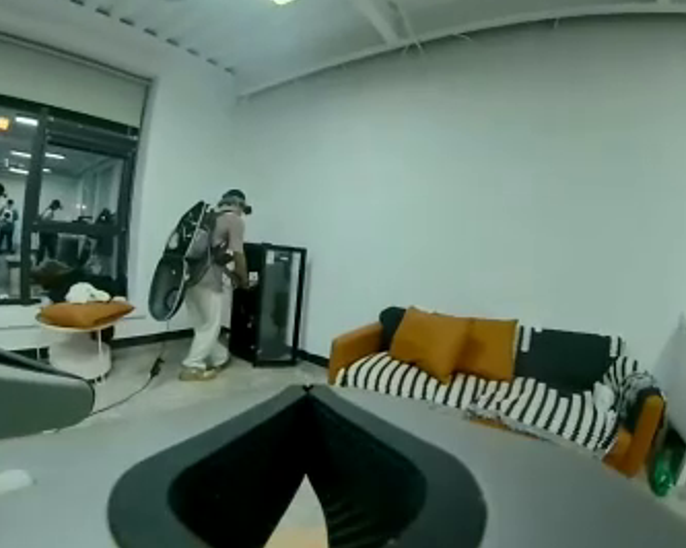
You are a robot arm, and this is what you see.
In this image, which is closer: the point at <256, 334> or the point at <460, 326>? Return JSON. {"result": "point at <460, 326>"}
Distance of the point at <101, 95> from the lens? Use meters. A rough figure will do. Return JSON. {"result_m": 1.9}
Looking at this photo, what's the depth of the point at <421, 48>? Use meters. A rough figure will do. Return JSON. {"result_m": 1.9}
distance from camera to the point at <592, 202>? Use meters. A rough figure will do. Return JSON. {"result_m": 1.5}
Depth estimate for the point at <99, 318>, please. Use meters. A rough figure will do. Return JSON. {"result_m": 1.6}
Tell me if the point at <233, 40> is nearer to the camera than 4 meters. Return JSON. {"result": true}
